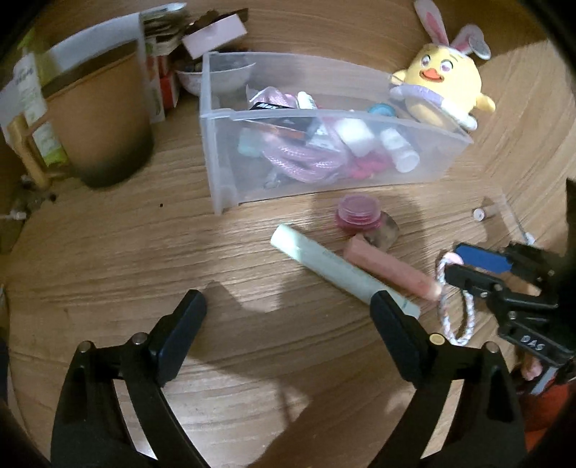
**Question:** I need the actual distance from the pale green tube at x=342, y=270 to pixel x=138, y=286, not the on-screen one. (in millimeters) Number only.
**Answer:** 128

**Question:** What distance separates pixel x=309, y=345 from pixel x=341, y=315? (in millimeters) Number only.
**Answer:** 27

**Question:** What's the range from the camera to the pale green tube at x=342, y=270? (in millimeters) Number only.
**Answer:** 127

**Question:** distance from camera to pixel x=341, y=315? (in millimeters) Number only.
**Answer:** 125

